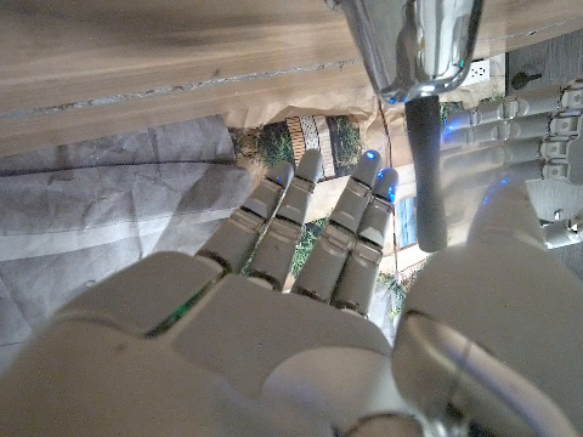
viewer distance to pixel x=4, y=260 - 44.7 cm.
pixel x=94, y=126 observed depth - 34.2 cm.
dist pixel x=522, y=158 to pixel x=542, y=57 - 180.1 cm.
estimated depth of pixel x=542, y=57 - 137.2 cm.
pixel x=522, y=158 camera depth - 24.2 cm.
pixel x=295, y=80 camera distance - 34.0 cm.
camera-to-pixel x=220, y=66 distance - 20.8 cm.
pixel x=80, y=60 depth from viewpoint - 14.8 cm.
